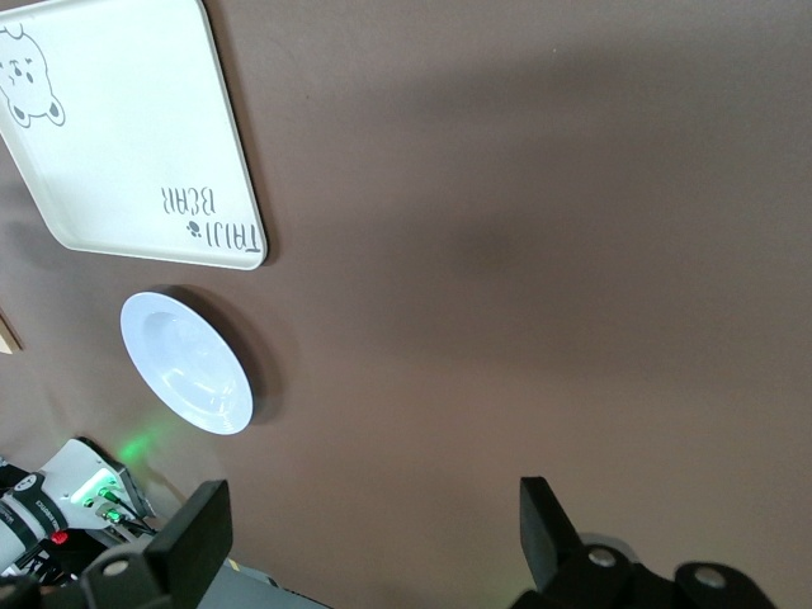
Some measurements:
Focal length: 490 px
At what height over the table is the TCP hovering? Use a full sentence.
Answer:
The tool tip's height over the table is 258 mm.
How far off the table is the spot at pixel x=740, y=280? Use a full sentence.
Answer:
Relative to the table, the height of the spot at pixel x=740, y=280 is 0 mm.
